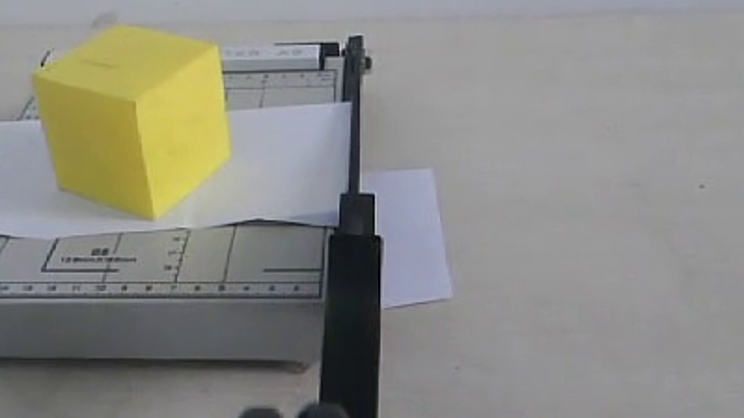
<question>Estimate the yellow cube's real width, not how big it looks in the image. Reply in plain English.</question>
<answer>About 8.2 centimetres across.</answer>
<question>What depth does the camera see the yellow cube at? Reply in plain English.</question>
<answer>The depth is 37.5 centimetres.</answer>
